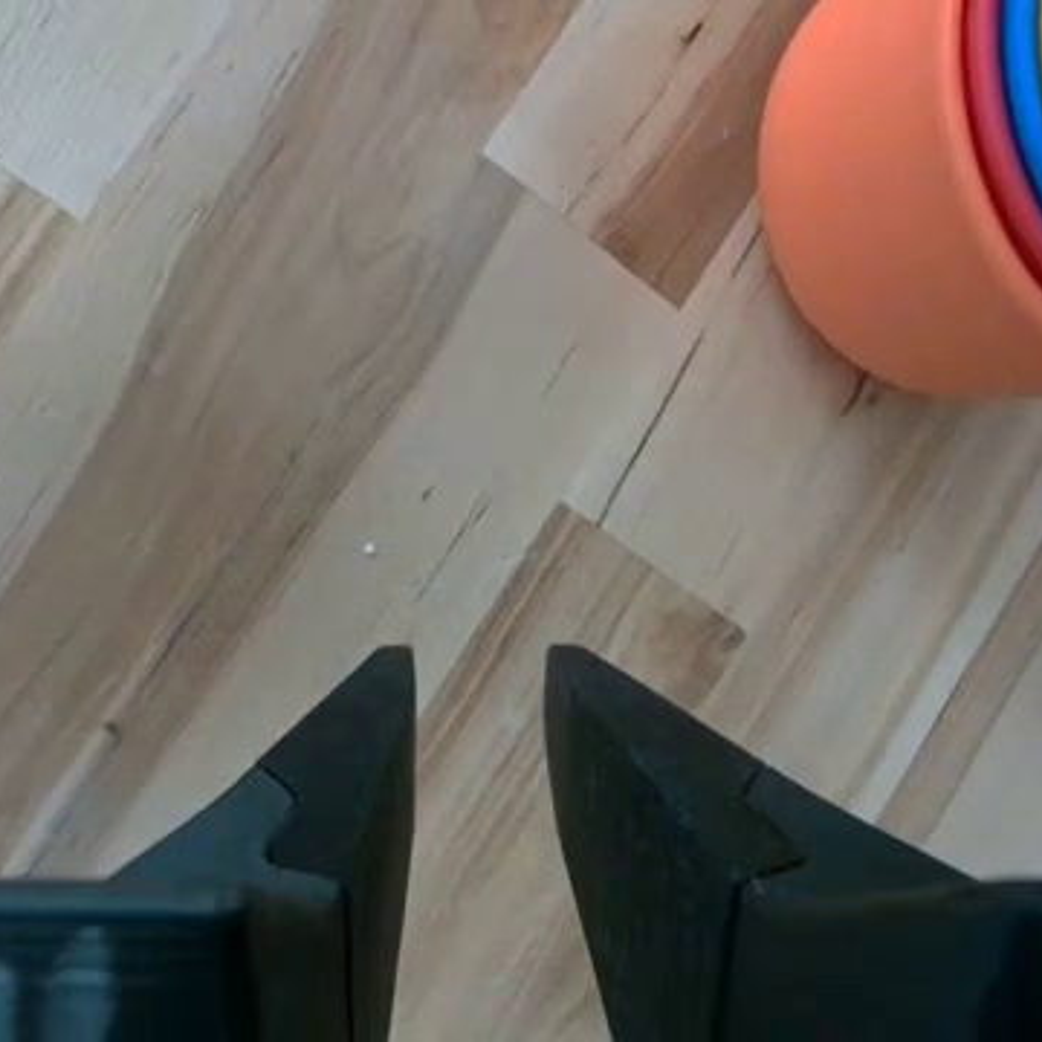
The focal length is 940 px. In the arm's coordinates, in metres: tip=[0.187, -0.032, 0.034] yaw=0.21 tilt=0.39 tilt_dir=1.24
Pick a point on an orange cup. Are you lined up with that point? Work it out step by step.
Orange cup: pixel (910, 285)
Going straight down, the gripper lands at: (408, 641)
Gap right in the picture ≈ 0.063 m
Gap up in the picture ≈ 0.053 m
Picture right, in the arm's axes = (cos(yaw), sin(yaw)) = (cos(0.21), sin(0.21)) = (0.978, 0.208)
Picture up, in the arm's axes = (-sin(yaw), cos(yaw)) = (-0.208, 0.978)
Move = gap right · picture right + gap up · picture up = 0.063 · (0.978, 0.208) + 0.053 · (-0.208, 0.978) = (0.051, 0.065) m
New position = tip + move = (0.187, -0.032) + (0.051, 0.065) = (0.238, 0.033) m
Distance to move = √(0.051² + 0.065²) = 0.083 m
Lined up (within 0.02 m)? 0.083 ≥ 0.02, so no
